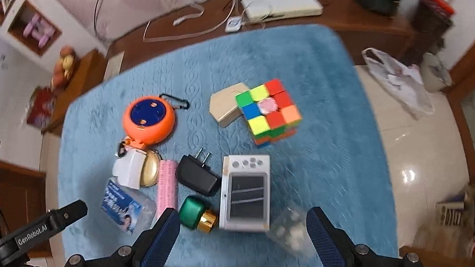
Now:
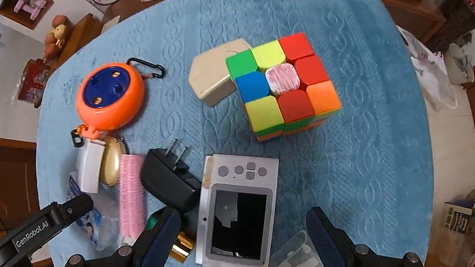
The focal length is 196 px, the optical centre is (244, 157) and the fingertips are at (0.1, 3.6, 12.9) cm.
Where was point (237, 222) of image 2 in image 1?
[246, 196]
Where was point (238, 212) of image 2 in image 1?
[246, 189]
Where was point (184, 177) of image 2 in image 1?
[210, 171]
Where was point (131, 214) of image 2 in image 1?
[167, 202]
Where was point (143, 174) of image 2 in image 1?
[179, 172]
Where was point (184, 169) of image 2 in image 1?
[208, 167]
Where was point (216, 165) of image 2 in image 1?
[231, 161]
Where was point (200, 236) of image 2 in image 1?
[222, 207]
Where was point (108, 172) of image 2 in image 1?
[146, 175]
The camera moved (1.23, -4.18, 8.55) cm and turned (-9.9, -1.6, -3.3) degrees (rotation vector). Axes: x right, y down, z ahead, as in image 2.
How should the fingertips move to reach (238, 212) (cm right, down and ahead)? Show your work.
Match in image 1: (246, 189)
Lens distortion: small
Without the rotation = (246, 189) rotated by (9.9, 1.6, 3.3) degrees = (251, 155)
Parallax in y = 155 − 212 = -57 px
Pixels from centre = 155 − 157 = -2 px
Depth = (focal length × move down − pixels from centre × move ahead) / parallax = (196 × (-4.18) − (-2) × 8.55) / (-57) = (-819.28 − (-17.1)) / (-57) = -802.18 / (-57) = 14.1 cm
Right of the camera = (x − centre x) × depth / focal length = (238 − 244) × 14.1 / 196 = -0.4 cm
Down from the camera = (y − centre y) × depth / focal length = (212 − 157) × 14.1 / 196 = 4.0 cm
From the fingertips = (right, down, depth) − fingertips = (-0.4, 4.0, 14.1) − (0.1, 3.6, 12.9) = (-0.5, 0.4, 1.2) cm
Between the fingers? maybe
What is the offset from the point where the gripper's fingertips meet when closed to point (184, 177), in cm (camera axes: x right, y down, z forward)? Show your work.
Match in image 1: (210, 171)
Lens distortion: small
Without the rotation = (210, 171) rotated by (9.9, 1.6, 3.3) degrees = (216, 135)
Parallax in y = 135 − 177 = -42 px
Pixels from centre = 135 − 157 = -22 px
Depth = (focal length × move down − pixels from centre × move ahead) / parallax = (196 × (-4.18) − (-22) × 8.55) / (-42) = (-819.28 − (-188.1)) / (-42) = -631.18 / (-42) = 15.0 cm
Right of the camera = (x − centre x) × depth / focal length = (184 − 244) × 15.0 / 196 = -4.6 cm
Down from the camera = (y − centre y) × depth / focal length = (177 − 157) × 15.0 / 196 = 1.5 cm
From the fingertips = (right, down, depth) − fingertips = (-4.6, 1.5, 15.0) − (0.1, 3.6, 12.9) = (-4.7, -2.1, 2.1) cm
Between the fingers? no
